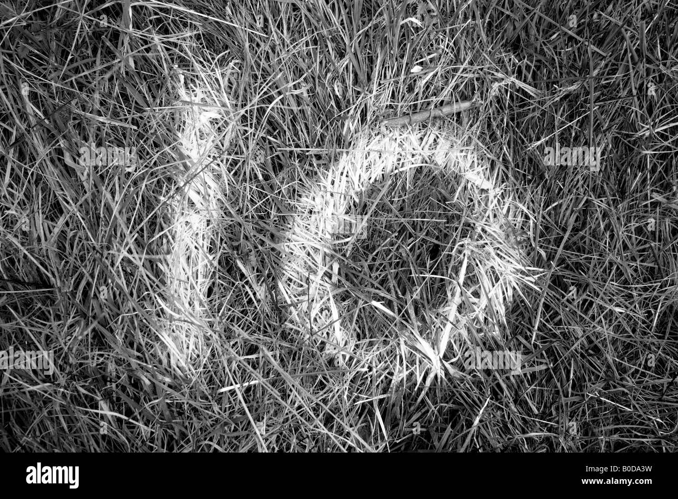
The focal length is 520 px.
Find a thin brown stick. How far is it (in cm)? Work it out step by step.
Pixel: (430, 114)
Opposite edges: (384, 124), (477, 103)
Apparent size = sqrt((477 - 384)^2 + (124 - 103)^2) = 95 px
Real size: about 9.0 cm
Distance from the camera = focal length * real size / apparent size = 520 * 9.0 / 95 = 49.3 cm
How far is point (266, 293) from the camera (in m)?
0.479
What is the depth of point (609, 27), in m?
0.506
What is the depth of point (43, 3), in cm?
48.7
